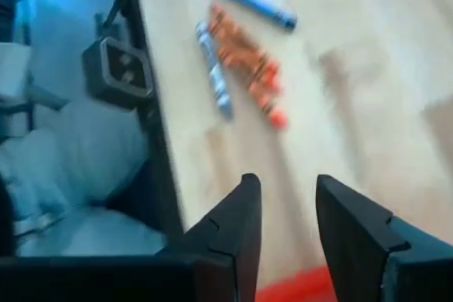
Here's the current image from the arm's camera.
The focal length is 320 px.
### Which way is the blue crayon near <263, 8>, left or right of the gripper jaws? Format: JSON
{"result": "left"}

### How far to go forward till I'm level with the blue crayon near <263, 8>, in cm? A rough figure will do. Format: JSON
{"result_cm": 17}

### What's the vertical misalignment between the gripper heading and the blue crayon near <263, 8>, seen in the wrist cam, in cm? A rough figure will do. Format: JSON Count up as positive.
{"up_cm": 6}

